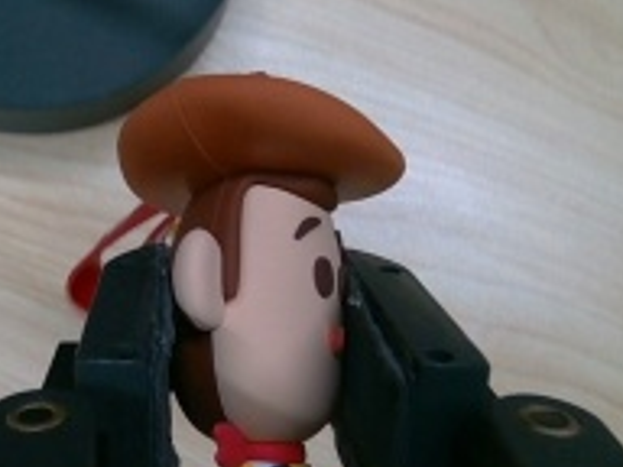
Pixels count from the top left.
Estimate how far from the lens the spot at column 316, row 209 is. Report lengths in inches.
~4.0 in
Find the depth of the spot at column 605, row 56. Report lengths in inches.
~12.0 in
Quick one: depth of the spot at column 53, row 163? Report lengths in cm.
~24.4 cm
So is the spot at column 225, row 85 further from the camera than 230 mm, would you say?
no
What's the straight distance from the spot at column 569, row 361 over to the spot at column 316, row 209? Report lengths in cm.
~21.1 cm
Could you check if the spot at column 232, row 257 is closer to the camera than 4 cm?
no
